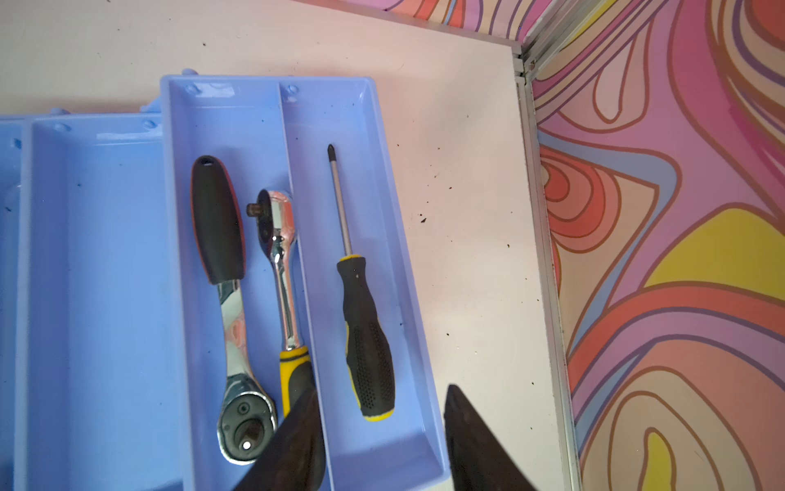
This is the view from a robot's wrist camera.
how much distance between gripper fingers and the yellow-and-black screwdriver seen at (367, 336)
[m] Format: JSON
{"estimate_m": 0.054}

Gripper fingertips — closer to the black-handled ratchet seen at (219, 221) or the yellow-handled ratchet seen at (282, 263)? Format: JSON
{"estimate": "yellow-handled ratchet"}

